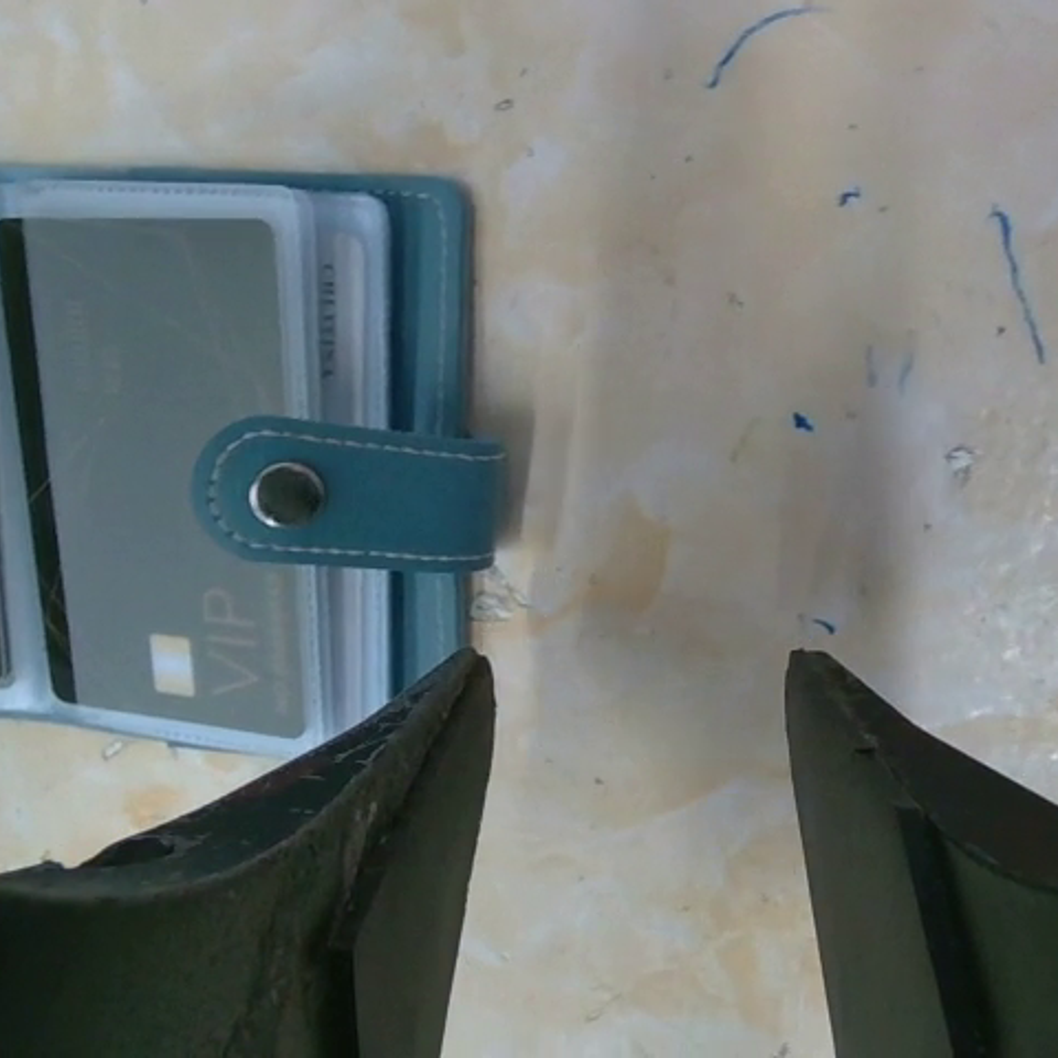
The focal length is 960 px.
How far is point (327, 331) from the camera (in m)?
0.148
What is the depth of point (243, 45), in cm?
15.6
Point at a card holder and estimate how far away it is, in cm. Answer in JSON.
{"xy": [177, 307], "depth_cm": 15.1}
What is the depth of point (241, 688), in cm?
16.4
